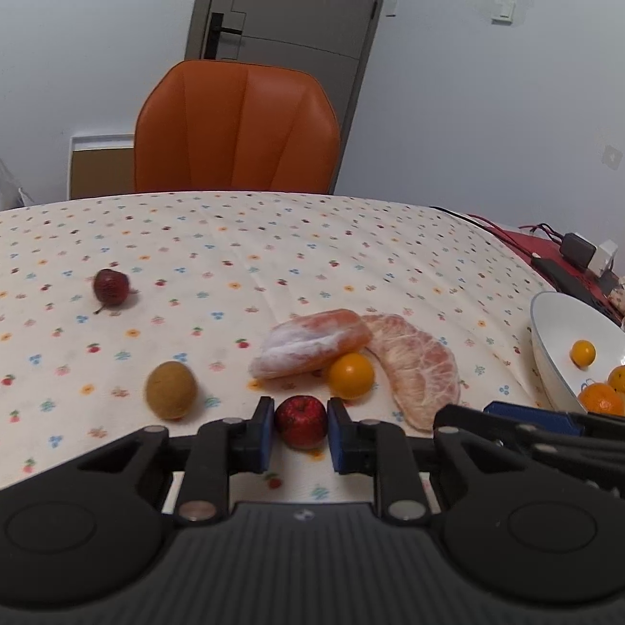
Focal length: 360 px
I'm trying to tell which is farther from the camera, the small orange fruit at <351, 376> or the charger at <578, 250>. the charger
In this picture, how far from the camera is the orange chair at <235, 130>? 78.1 cm
Calculate the distance from the small orange fruit at <351, 376> to the small red fruit at <301, 421>. 5.0 cm
How far is the dark red fruit at <111, 286> from me, looking through this camera? 19.8 cm
Please report the distance between the lens and the brown-green fruit at <171, 390>. 15.1 cm
In this image, is the small orange fruit at <351, 376> narrower than 1.1 cm? (Y/N) N
